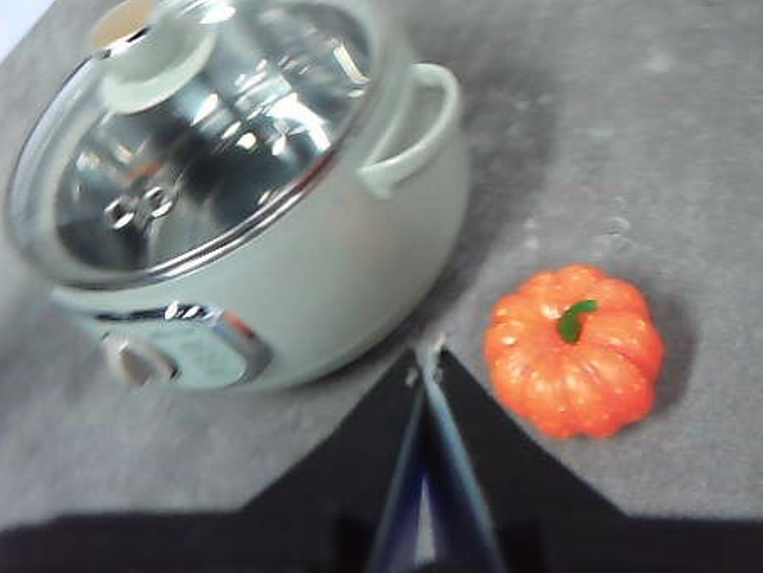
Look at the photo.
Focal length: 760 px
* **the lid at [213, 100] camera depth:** 20.2 in
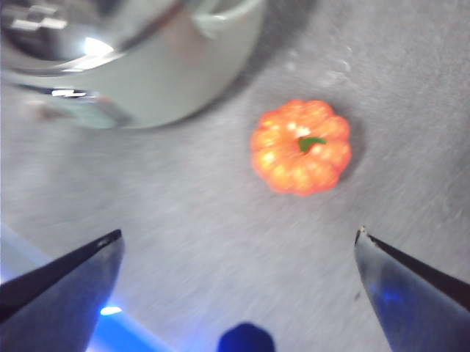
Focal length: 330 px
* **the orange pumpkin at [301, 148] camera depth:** 10.2 in
